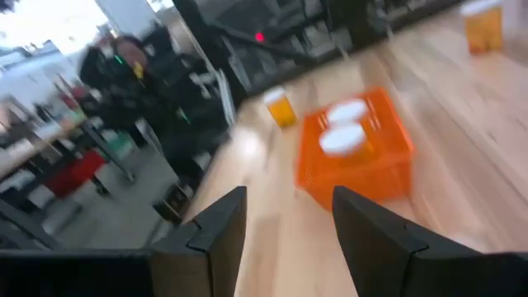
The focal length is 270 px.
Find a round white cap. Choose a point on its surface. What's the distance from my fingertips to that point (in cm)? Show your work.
Where the fingertips would meet: pixel (291, 195), depth ≈ 10.9 cm
Round white cap: pixel (275, 93), depth ≈ 49.6 cm
Ahead = object depth − fingertip depth = 49.6 − 10.9 = 38.7 cm
Right of the fingertips ≈ 0.8 cm
Down from the fingertips ≈ -12.3 cm
Straight-line distance = √(ahead² + right² + down²) = √(38.7² + 0.8² + (-12.3)²) = 40.6 cm
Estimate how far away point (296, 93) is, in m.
0.635
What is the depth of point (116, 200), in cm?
305.4
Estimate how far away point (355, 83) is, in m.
0.518
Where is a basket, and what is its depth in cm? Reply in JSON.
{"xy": [378, 178], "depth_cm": 25.2}
